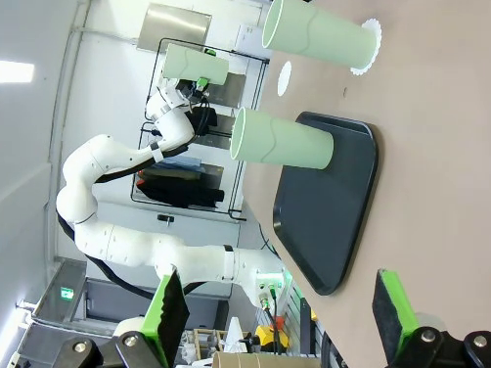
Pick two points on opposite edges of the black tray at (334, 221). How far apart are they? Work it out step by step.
Real span ≈ 26.5 cm
Opposite edges: (304, 274), (344, 119)
Span in the image = √((344 − 304)² + (274 − 119)²) = 160 px
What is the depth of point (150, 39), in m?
3.821
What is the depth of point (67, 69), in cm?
343.5
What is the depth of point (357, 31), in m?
0.486
